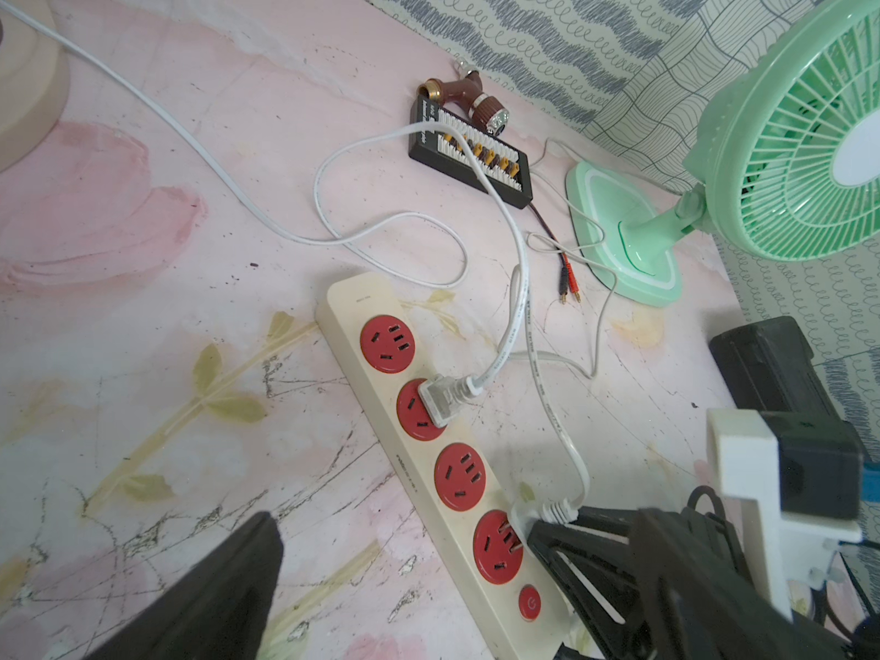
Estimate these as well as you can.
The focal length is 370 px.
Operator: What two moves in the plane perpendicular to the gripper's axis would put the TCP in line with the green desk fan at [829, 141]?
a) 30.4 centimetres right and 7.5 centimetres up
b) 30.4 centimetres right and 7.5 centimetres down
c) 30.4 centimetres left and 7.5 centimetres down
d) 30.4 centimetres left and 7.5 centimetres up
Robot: a
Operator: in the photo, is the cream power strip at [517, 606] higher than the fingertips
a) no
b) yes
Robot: a
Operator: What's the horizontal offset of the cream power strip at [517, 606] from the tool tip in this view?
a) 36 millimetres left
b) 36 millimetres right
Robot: b
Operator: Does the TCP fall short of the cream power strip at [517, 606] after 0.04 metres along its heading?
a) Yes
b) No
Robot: a
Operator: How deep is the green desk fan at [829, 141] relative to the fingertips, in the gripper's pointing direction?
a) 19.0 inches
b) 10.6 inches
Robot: b
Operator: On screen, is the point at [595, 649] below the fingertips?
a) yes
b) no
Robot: a
